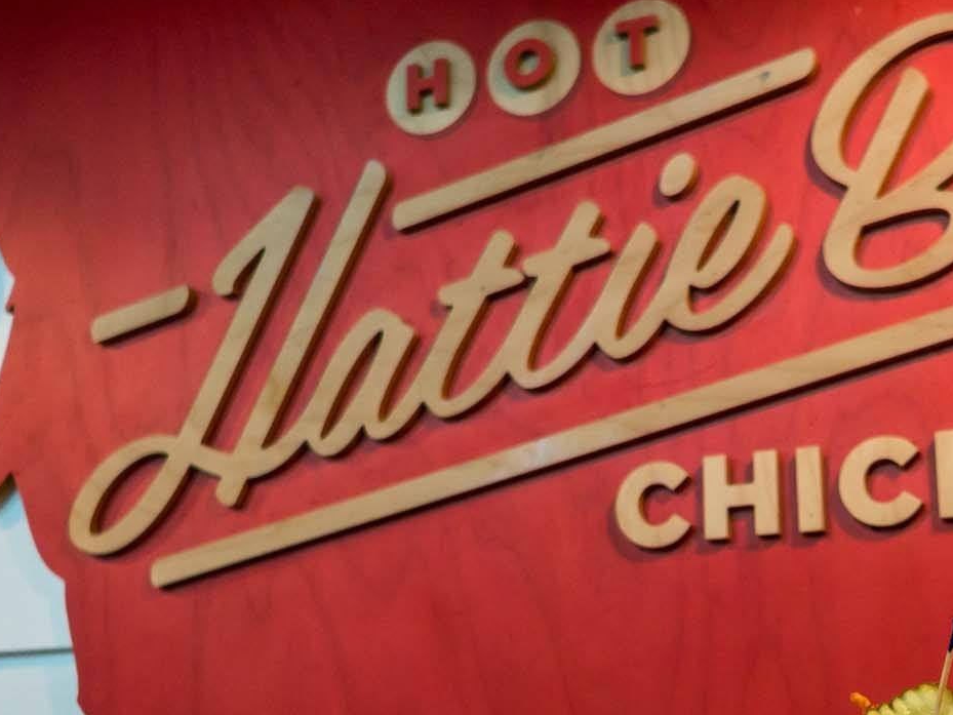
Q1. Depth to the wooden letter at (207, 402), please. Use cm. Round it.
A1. 75 cm

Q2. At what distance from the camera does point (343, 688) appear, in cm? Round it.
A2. 70 cm

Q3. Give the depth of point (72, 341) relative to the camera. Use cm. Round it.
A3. 80 cm

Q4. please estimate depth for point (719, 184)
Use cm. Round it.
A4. 69 cm

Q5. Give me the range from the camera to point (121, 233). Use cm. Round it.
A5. 80 cm

